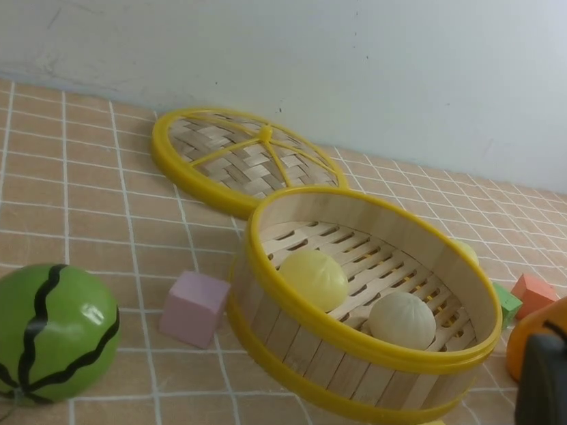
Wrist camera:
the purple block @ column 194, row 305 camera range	416 mm
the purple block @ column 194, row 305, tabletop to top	36 mm
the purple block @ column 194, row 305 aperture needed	38 mm
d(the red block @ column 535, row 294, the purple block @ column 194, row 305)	364 mm
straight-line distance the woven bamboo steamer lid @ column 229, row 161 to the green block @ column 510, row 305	315 mm
